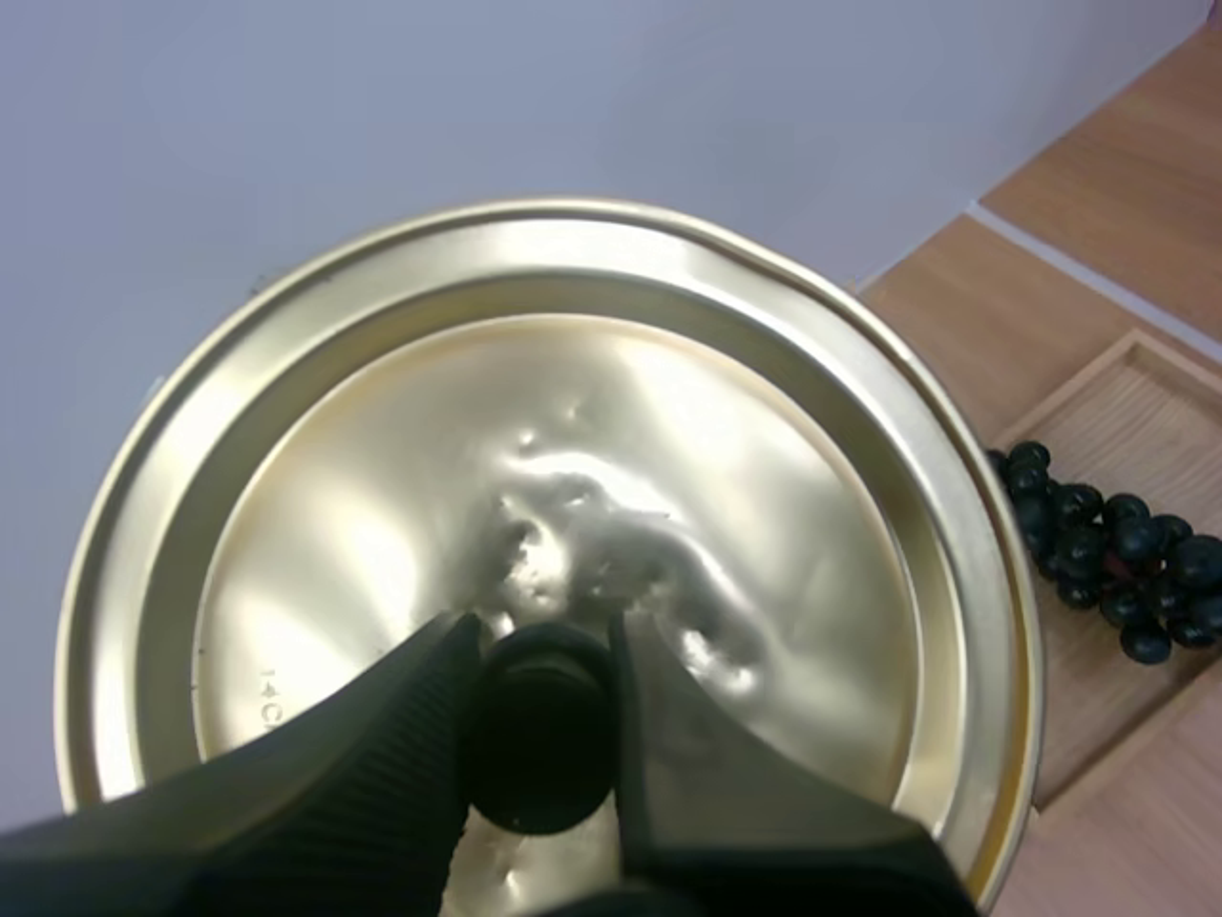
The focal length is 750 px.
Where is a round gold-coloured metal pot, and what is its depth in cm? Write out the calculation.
Location: (499, 411)
Edge pixels: (105, 479), (1026, 577)
Apparent size = sqrt((1026 - 105)^2 + (577 - 479)^2) = 926 px
True size ≈ 16.9 cm
Depth = focal length * true size / apparent size = 750 * 16.9 / 926 = 13.7 cm
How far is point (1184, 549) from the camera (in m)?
0.329
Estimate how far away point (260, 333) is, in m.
0.137
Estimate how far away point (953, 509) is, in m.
0.136
